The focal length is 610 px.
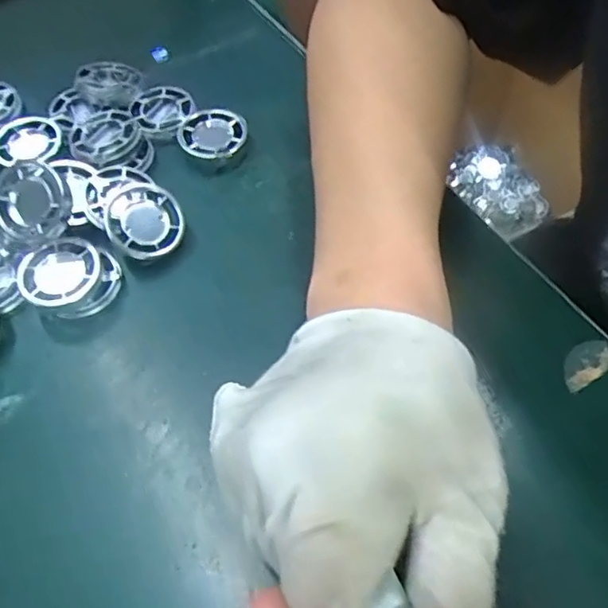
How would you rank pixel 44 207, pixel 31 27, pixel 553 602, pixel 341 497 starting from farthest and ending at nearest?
1. pixel 31 27
2. pixel 44 207
3. pixel 553 602
4. pixel 341 497

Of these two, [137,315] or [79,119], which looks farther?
[79,119]

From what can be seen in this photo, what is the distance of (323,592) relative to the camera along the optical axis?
149 millimetres

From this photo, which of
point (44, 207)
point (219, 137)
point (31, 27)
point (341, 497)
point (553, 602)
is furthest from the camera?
point (31, 27)

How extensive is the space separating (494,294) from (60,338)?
0.703 ft

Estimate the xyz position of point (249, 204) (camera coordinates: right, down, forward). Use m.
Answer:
(-0.029, -0.054, 0.329)

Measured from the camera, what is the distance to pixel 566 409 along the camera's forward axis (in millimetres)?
263

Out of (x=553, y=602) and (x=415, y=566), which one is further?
(x=553, y=602)

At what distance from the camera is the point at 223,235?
31.8cm

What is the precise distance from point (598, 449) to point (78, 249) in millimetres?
252

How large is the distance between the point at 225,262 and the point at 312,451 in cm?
17.3

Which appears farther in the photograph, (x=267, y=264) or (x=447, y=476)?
(x=267, y=264)

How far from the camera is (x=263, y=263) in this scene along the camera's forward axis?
1.049ft

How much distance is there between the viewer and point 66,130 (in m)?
0.353

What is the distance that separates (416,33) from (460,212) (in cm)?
9.0

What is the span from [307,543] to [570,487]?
5.52 inches

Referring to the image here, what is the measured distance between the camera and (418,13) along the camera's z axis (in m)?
0.302

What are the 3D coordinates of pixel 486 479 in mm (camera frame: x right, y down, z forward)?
(52, 50, 173)

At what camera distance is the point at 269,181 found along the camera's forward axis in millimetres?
337

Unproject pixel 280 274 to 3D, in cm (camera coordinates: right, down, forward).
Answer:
(-1.2, -1.5, 32.2)

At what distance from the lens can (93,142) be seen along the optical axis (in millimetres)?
335

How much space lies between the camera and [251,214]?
325 mm

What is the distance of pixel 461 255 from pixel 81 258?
18.7cm
